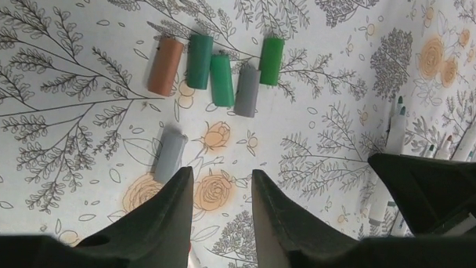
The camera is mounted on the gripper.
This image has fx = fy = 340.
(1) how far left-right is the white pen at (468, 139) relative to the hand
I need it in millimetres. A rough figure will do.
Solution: Right: 282 millimeters.
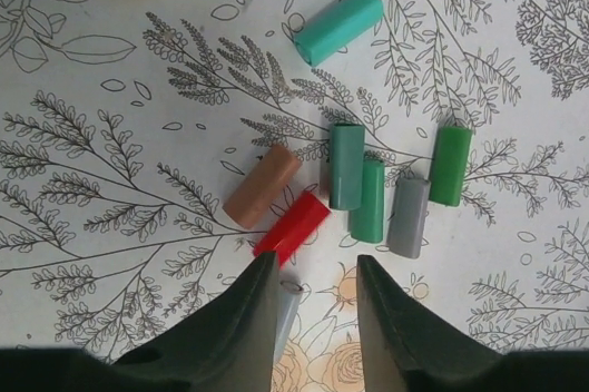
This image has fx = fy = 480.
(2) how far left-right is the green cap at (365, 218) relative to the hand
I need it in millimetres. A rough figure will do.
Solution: Right: 16 millimeters.
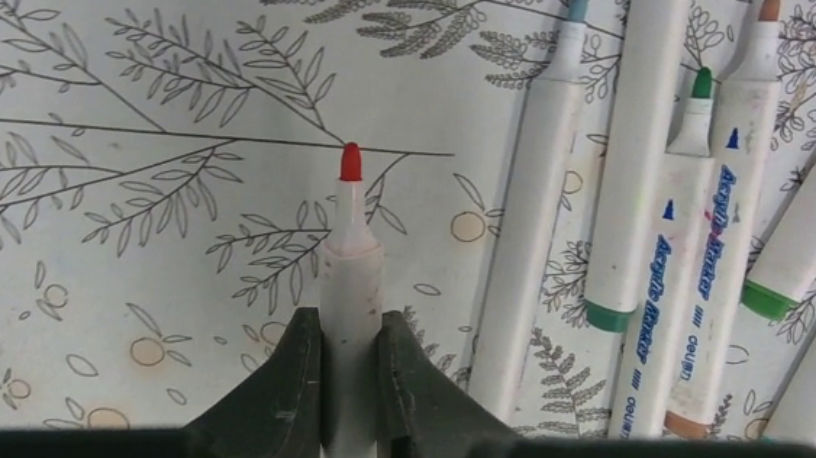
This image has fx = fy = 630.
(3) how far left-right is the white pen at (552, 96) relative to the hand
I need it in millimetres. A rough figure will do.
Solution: Right: 45 millimeters.
